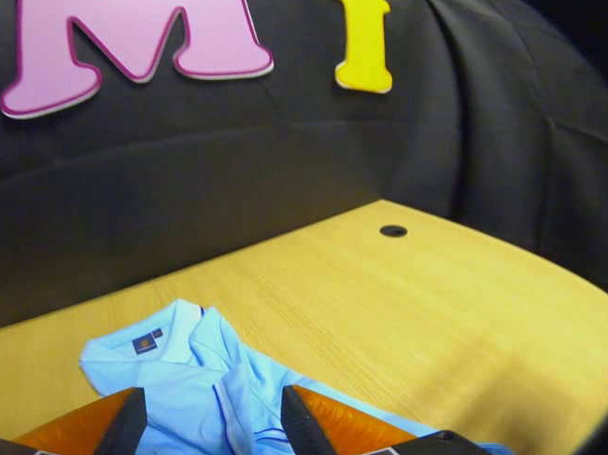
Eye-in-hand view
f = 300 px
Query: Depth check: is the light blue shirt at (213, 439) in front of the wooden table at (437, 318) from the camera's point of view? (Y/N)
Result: Y
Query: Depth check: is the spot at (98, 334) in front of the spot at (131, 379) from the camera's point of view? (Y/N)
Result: N
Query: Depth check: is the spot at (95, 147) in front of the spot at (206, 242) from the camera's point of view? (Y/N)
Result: Y
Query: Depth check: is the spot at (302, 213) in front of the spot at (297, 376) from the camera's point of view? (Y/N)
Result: N
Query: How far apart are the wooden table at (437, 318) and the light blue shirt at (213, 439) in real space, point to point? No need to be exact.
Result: 28 centimetres
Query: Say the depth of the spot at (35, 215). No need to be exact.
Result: 26 centimetres
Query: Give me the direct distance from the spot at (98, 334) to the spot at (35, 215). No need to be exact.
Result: 20 centimetres
